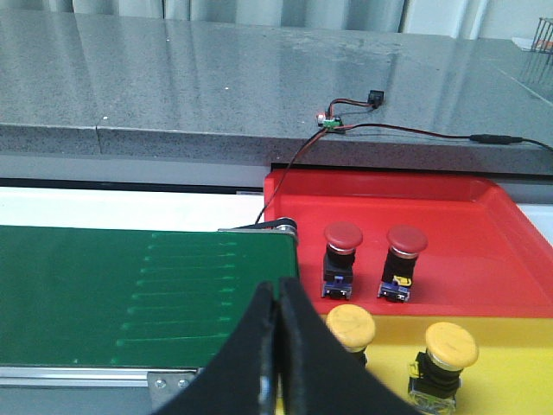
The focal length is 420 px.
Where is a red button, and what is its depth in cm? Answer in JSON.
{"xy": [342, 235], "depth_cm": 41.0}
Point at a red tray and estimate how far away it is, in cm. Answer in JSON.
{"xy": [485, 264], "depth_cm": 50.6}
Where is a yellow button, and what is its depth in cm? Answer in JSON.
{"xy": [450, 343], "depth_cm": 31.6}
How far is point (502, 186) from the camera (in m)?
0.609
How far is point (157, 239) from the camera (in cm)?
40.2
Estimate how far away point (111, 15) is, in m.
1.039
